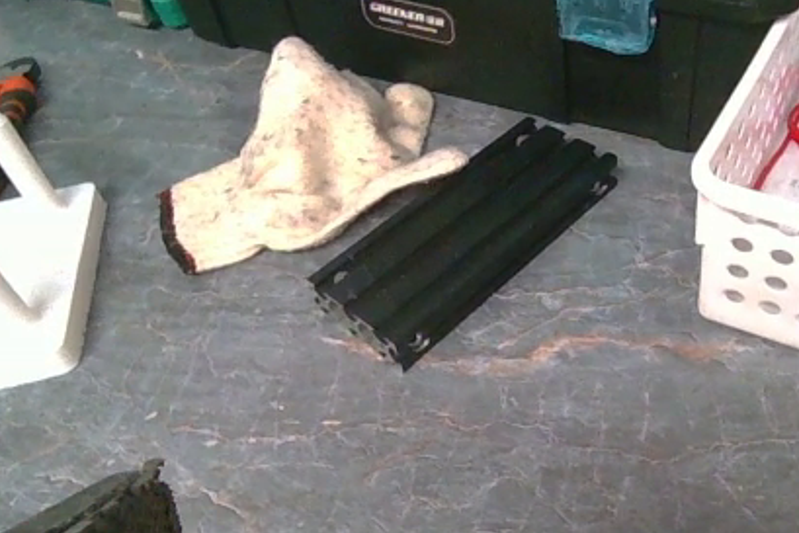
Q: What distance along the pointing axis separates the jaws from the white perforated basket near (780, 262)? Reply in plain English.
A: The gripper's remaining advance to be level with the white perforated basket is 17.0 cm.
Q: In which direction and by how much should the end effector translate sideways to align with the black extrusion near (403, 287)? Reply in plain English.
A: Measured left/right from the fingertips, the black extrusion near (403, 287) sits 4.9 cm to the left.
Q: Align with the white perforated basket: left or right? Reply in plain English.
A: Compared with the jaws, the white perforated basket is off to the right.
